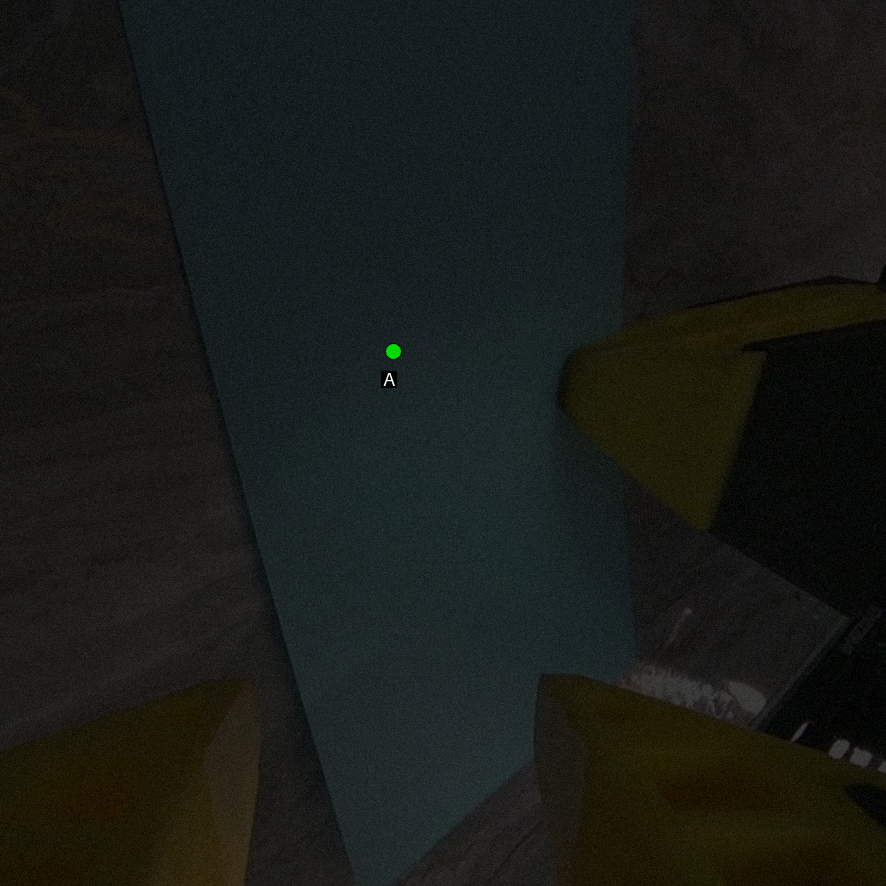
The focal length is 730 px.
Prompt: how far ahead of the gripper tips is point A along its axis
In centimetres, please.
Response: 5.3 centimeters

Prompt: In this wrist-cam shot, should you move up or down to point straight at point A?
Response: Up

